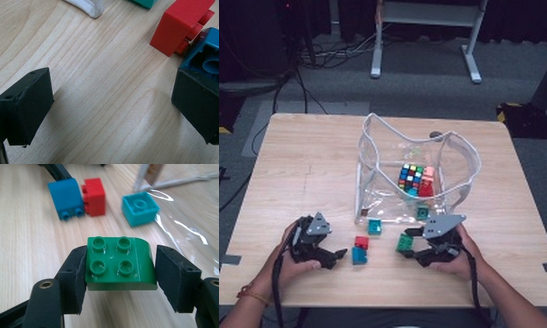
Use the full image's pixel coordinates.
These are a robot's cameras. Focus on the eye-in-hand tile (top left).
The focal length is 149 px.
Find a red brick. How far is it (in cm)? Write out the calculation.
Location: (180, 28)
Edges: (167, 10), (197, 34)
Size in the image = √((197 - 167)² + (34 - 10)²) = 38 px
Physical size ≈ 2.4 cm
Distance = focal length × physical size / size in the image = 149 × 2.4 / 38 = 9.4 cm
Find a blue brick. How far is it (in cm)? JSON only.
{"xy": [218, 57], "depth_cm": 8.1}
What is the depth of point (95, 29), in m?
0.124
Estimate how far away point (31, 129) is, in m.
0.063
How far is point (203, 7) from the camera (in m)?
0.091
